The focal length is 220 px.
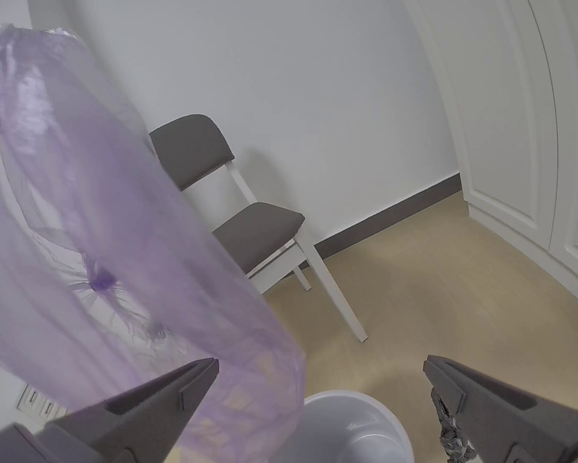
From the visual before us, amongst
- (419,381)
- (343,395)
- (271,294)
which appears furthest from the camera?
(271,294)

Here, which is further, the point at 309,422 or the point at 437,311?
the point at 437,311

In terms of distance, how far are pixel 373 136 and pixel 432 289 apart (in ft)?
2.015

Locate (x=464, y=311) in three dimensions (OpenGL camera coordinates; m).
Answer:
(0.473, -0.212, -0.465)

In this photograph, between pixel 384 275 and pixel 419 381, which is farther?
pixel 384 275

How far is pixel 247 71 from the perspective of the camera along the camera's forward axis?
0.726m

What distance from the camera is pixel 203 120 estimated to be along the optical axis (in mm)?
656

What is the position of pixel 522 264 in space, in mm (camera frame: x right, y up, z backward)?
(689, -83, -439)

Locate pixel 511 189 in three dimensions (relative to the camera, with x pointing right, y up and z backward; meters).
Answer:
(0.595, 0.132, -0.420)

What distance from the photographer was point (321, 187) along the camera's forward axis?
902mm

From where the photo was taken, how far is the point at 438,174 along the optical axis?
856 millimetres

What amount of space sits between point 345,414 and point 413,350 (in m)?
0.273

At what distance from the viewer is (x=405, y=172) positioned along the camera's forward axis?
0.862 m

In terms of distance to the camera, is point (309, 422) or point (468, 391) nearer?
point (468, 391)

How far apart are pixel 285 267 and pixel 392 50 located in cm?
88.9

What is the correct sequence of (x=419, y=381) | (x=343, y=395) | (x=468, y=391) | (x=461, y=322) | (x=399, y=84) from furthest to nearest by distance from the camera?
(x=399, y=84) > (x=461, y=322) > (x=419, y=381) > (x=343, y=395) > (x=468, y=391)

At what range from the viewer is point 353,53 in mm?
685

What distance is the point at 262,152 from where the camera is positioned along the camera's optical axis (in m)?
0.851

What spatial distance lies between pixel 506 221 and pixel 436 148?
46.3 centimetres

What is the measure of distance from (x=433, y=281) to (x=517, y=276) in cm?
26.2

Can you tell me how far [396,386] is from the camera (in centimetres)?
42.1

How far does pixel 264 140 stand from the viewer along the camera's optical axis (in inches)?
32.77

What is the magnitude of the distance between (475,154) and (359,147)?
42.9 centimetres
